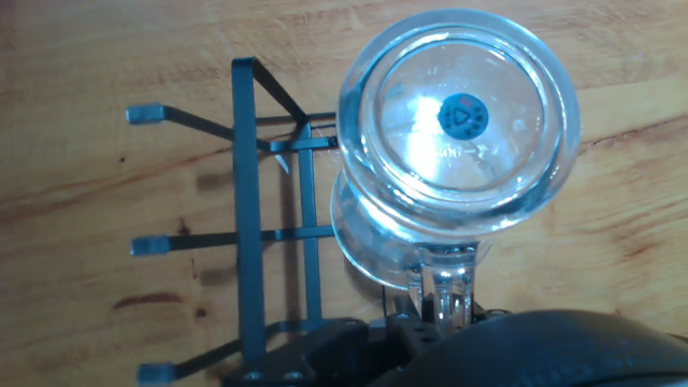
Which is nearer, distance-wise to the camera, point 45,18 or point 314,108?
point 314,108

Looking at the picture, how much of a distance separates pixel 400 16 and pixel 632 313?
1.019 feet

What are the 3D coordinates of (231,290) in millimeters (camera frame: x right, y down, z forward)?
(-104, 83, 424)

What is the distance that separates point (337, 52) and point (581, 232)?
25.6 cm

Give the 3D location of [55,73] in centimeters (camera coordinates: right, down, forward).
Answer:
(-27.8, -11.5, 46.0)

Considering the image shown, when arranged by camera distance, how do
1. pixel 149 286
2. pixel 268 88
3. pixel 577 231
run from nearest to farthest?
pixel 268 88 → pixel 577 231 → pixel 149 286

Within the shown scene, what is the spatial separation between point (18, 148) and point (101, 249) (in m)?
0.128

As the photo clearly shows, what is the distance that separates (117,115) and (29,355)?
9.10 inches

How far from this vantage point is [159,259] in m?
0.434

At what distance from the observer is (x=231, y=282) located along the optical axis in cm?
42.5

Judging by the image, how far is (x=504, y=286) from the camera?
0.399 m

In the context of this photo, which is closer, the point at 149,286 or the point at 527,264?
the point at 527,264

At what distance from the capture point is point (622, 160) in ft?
1.305

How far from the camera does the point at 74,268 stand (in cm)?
44.2

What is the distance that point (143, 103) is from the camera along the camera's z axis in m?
0.452

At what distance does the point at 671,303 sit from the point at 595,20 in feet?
0.781

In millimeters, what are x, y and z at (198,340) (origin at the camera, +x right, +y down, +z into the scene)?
(-132, 126, 424)

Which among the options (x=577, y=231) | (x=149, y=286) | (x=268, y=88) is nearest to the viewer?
(x=268, y=88)

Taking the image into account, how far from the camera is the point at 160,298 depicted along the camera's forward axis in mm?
431

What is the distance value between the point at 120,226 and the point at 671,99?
48.3 centimetres

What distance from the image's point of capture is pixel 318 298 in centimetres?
41.2

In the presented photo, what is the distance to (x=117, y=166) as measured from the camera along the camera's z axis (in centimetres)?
44.6
